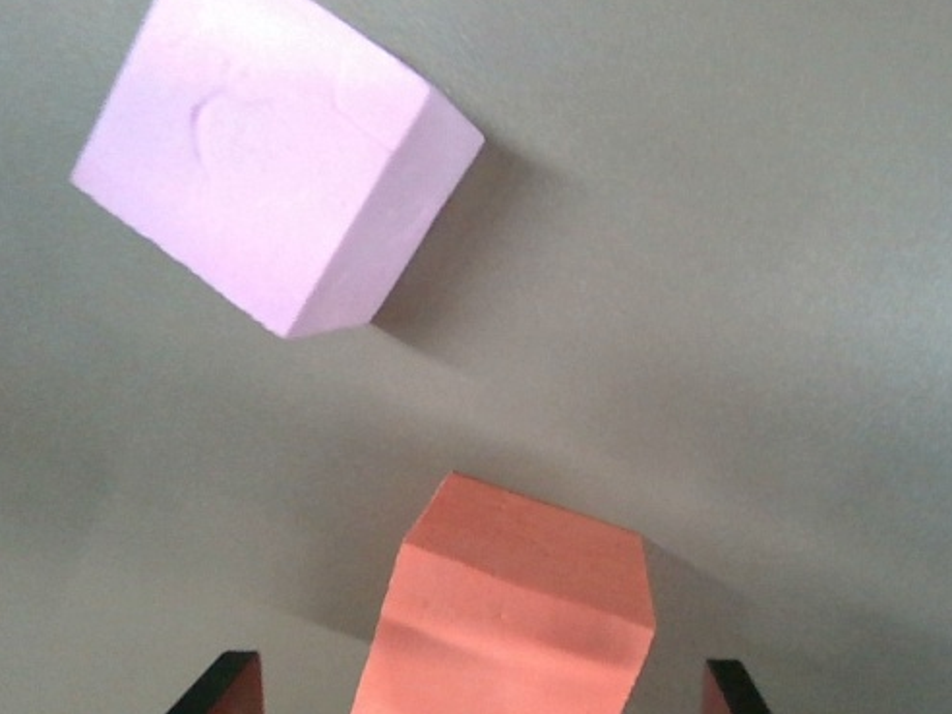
Would 'it's to the left of the pink cube at (275, 138)' be a correct hint for locating the orange cube at (507, 649) in this photo? Return JSON.
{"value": "no"}
Is the pink cube at (275, 138) in the direction the gripper goes when it moves left in the camera image? Return JSON.
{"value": "yes"}
